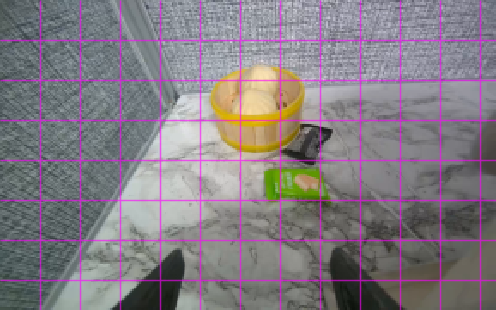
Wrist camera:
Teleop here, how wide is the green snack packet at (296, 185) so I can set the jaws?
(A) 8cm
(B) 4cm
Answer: B
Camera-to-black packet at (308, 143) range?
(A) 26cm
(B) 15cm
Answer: A
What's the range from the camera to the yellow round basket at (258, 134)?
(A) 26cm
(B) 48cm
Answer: A
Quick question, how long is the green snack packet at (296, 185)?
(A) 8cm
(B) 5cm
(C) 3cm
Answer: A
